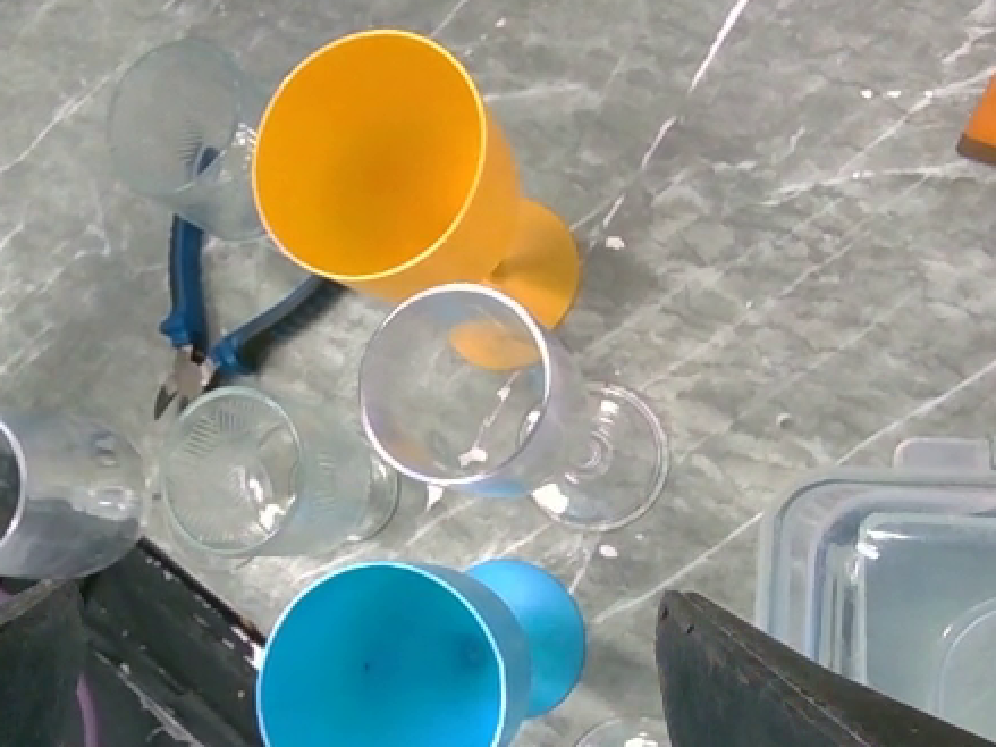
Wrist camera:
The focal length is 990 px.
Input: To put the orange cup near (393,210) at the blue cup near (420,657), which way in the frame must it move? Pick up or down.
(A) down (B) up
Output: (A) down
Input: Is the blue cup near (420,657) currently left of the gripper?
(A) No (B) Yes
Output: (A) No
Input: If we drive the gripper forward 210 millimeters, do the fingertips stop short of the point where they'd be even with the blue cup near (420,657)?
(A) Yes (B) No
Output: (B) No
